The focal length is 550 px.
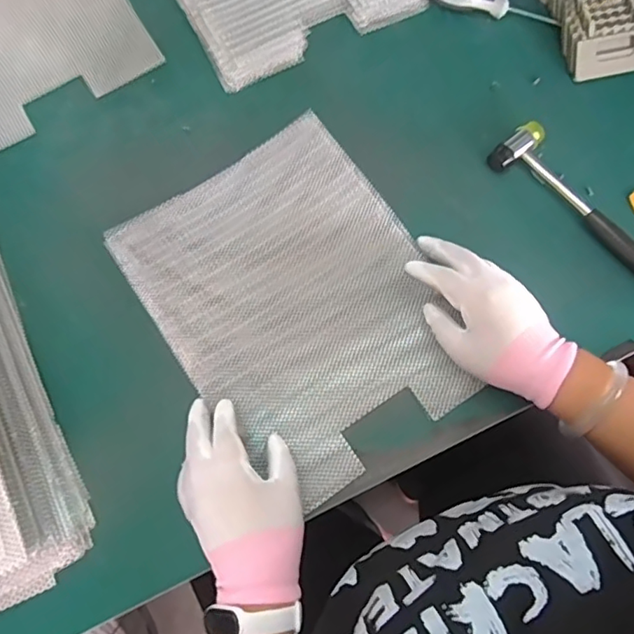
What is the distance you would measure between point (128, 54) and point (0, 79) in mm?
140

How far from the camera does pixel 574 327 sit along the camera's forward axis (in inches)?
22.57

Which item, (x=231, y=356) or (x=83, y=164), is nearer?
(x=231, y=356)

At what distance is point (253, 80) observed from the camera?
600 mm

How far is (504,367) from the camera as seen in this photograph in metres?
0.457

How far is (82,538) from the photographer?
0.466m

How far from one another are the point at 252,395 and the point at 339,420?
0.270 ft

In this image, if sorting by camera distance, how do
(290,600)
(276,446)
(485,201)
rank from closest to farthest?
1. (290,600)
2. (276,446)
3. (485,201)

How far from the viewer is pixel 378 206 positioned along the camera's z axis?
539 mm

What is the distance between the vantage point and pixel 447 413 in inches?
19.60

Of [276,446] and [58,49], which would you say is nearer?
[276,446]

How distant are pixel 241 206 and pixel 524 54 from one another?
349 millimetres

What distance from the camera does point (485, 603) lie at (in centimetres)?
28.5

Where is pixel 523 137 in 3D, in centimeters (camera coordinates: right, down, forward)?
(20.9, -18.2, 54.9)

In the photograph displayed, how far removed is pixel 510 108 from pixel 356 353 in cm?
31.2

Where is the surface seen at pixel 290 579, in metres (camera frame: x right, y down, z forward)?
(-0.020, 0.200, 0.420)

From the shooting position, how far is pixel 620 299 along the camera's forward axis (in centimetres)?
53.6

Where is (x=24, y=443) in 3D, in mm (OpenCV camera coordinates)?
(-239, 103, 455)

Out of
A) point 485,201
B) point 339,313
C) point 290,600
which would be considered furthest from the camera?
point 485,201

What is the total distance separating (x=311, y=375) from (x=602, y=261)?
31.1 centimetres

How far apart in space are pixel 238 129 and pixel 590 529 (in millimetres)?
497

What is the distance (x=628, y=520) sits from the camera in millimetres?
284

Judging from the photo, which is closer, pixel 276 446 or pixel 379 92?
pixel 276 446
